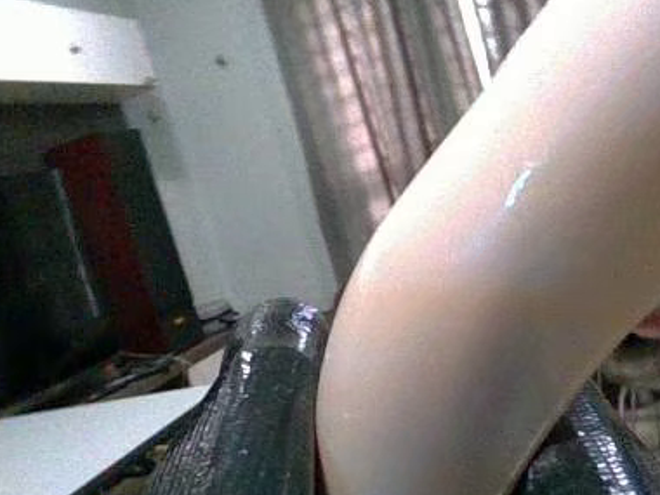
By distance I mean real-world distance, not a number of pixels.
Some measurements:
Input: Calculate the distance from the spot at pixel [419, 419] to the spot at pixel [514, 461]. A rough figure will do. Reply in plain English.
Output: The spot at pixel [514, 461] lies at a distance from the spot at pixel [419, 419] of about 1 centimeter.
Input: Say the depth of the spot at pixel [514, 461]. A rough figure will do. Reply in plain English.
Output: The camera sees the spot at pixel [514, 461] at a depth of 6 centimeters.
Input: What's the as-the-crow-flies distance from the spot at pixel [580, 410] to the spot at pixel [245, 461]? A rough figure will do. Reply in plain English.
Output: The distance from the spot at pixel [580, 410] to the spot at pixel [245, 461] is 3 centimeters.
